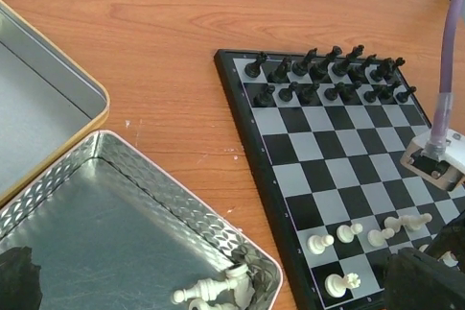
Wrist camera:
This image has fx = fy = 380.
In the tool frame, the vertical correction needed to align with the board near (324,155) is 4.2 inches down.
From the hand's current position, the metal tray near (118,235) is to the left.
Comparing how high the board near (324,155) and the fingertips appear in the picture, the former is higher.
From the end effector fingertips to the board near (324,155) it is 12.2 inches.
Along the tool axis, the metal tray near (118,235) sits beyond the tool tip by 6.0 inches.
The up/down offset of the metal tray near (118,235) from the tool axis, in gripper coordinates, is 4.5 inches down.
